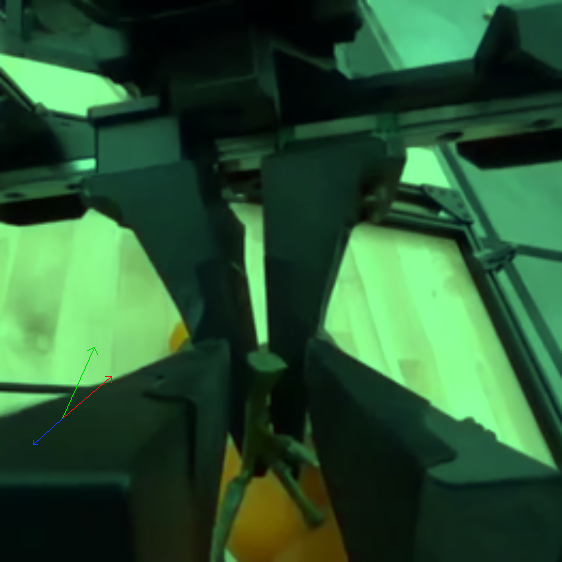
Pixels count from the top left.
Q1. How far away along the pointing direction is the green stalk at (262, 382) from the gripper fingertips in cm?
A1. 1.1 cm

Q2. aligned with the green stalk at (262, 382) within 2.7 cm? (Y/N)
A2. Y

